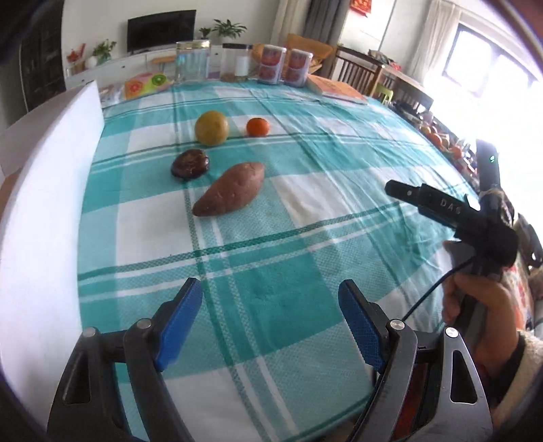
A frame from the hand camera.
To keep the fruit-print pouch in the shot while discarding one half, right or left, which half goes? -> right
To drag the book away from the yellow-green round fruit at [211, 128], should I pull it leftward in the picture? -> no
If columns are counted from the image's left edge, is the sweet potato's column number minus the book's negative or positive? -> negative
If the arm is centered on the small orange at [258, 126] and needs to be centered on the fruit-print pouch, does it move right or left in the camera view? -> left
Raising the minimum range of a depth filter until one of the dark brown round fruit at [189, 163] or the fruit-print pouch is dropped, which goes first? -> the dark brown round fruit
